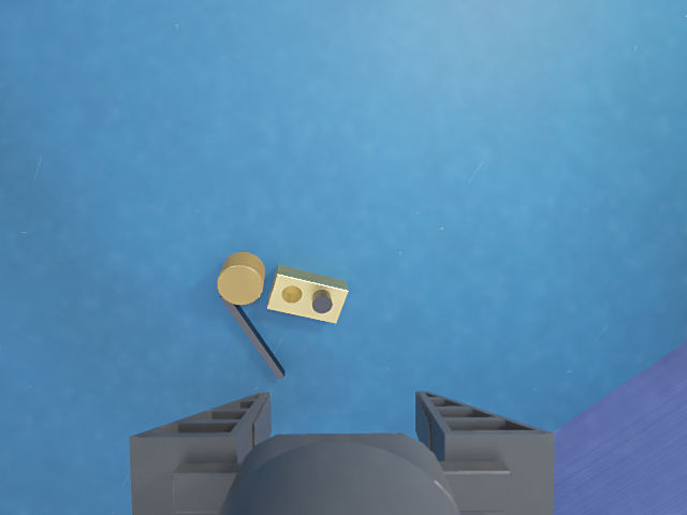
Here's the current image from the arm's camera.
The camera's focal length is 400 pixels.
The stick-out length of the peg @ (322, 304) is 1.3 cm.
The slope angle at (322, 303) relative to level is 1°.
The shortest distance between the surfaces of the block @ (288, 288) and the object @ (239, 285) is 1.0 cm.
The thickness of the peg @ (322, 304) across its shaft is 2.1 cm.
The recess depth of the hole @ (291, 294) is 2.1 cm.
